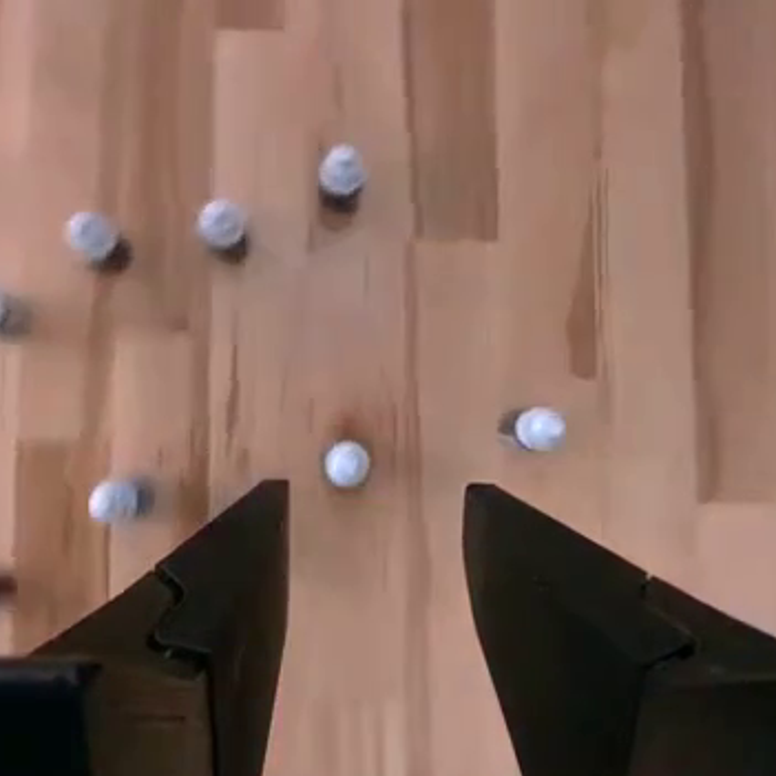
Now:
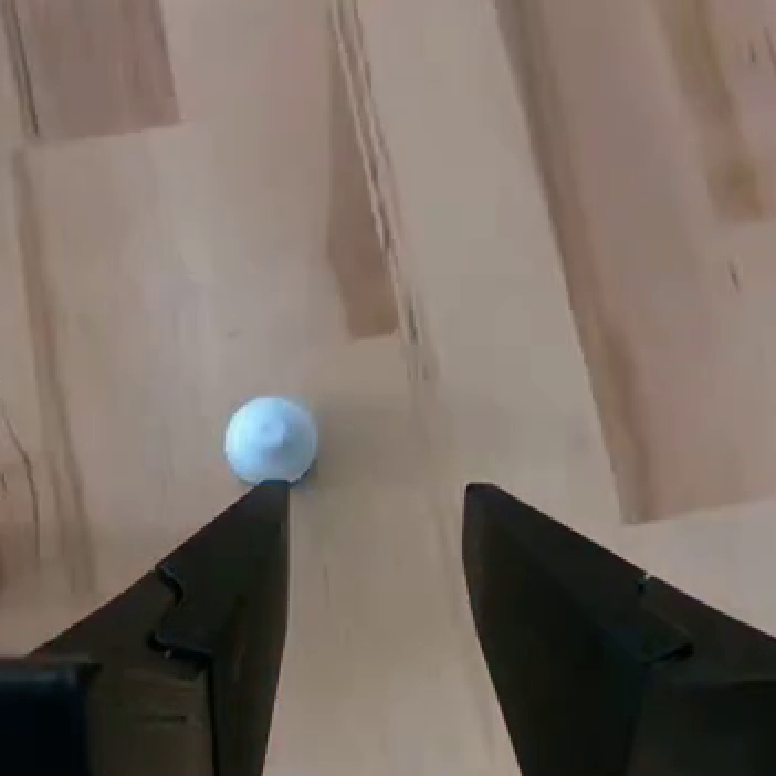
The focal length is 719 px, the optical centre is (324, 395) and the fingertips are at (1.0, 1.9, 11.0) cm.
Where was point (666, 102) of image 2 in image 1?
[773, 273]
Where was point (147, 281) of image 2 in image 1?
[468, 328]
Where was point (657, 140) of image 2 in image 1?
[762, 294]
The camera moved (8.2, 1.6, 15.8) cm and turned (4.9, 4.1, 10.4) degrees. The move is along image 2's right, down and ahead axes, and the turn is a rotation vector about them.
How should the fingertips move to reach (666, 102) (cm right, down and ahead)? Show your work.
Match in image 1: (773, 273)
Lens distortion: small
Corrected for the turn = (773, 273) rotated by (-4.9, -4.1, -10.4) degrees = (677, 269)
Parallax in y = 269 - 102 = 167 px
Pixels from centre = 269 - 395 = -126 px
Depth = (focal length * move down - pixels from centre * move ahead) / parallax = (719 * 1.6 - (-126) * 15.8) / 167 = (1150.4 - (-1990.8)) / 167 = 3141.2 / 167 = 18.8 cm
Right of the camera ~ 9.1 cm
Down from the camera ~ -7.7 cm
From the fingertips = (right, down, depth) - fingertips = (9.1, -7.7, 18.8) - (1.0, 1.9, 11.0) = (8.1, -9.6, 7.8) cm
If I closed now, would that point be between the fingertips? no
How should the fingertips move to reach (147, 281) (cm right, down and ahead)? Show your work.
Match in image 1: (468, 328)
Lens distortion: small
Corrected for the turn = (468, 328) rotated by (-4.9, -4.1, -10.4) degrees = (406, 370)
Parallax in x = 406 - 147 = 259 px
Pixels from centre = 406 - 324 = 82 px
Depth = (focal length * move right - pixels from centre * move ahead) / parallax = (719 * 8.2 - 82 * 15.8) / 259 = (5895.8 - 1295.6) / 259 = 4600.2 / 259 = 17.8 cm
Right of the camera = (x - centre x) * depth / focal length = (147 - 324) * 17.8 / 719 = -4.4 cm
Down from the camera = (y - centre y) * depth / focal length = (281 - 395) * 17.8 / 719 = -2.8 cm
From the fingertips = (right, down, depth) - fingertips = (-4.4, -2.8, 17.8) - (1.0, 1.9, 11.0) = (-5.4, -4.7, 6.8) cm
If I closed now, would that point be between the fingertips? no
